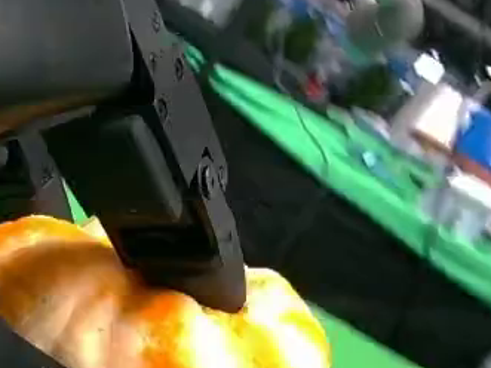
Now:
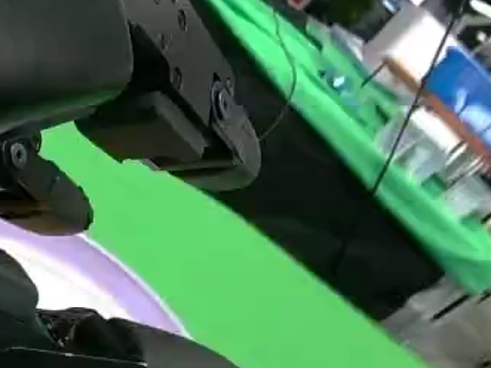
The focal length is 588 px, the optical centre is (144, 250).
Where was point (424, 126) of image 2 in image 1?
[467, 190]
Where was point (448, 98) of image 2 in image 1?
[483, 158]
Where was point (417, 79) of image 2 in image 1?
[447, 145]
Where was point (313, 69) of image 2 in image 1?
[341, 149]
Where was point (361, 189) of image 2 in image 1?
[412, 257]
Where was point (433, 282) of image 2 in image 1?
out of view
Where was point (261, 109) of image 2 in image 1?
[295, 193]
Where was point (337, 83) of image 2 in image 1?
[366, 159]
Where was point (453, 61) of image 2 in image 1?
[480, 125]
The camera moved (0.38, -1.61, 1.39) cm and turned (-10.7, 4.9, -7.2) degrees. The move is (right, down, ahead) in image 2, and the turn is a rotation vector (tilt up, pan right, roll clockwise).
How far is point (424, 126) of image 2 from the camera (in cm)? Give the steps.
In image 1: (467, 190)
Lens distortion: small
With the camera's turn undone = (467, 190) rotated by (10.7, -4.9, 7.2) degrees = (424, 119)
Disparity in y = 119 - 126 = -7 px, too small to triangulate
Depth ≈ 86.0 cm
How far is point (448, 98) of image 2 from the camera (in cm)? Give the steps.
In image 1: (483, 158)
Lens distortion: small
With the camera's turn undone = (483, 158) rotated by (10.7, -4.9, 7.2) degrees = (446, 89)
Disparity in y = 89 - 98 = -9 px, too small to triangulate
Depth ≈ 89.6 cm
